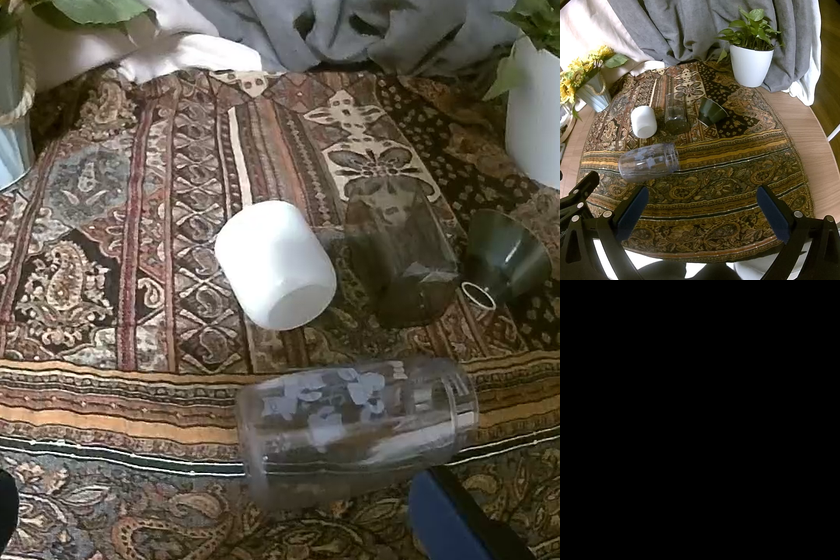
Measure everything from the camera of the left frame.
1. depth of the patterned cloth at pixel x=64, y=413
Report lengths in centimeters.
29.1cm
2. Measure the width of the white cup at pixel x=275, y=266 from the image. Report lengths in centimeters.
6.4cm
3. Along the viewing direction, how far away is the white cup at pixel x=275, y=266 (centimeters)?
28.5cm
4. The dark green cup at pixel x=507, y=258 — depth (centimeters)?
28.2cm
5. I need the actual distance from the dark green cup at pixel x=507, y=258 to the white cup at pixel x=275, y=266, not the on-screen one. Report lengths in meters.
0.165m
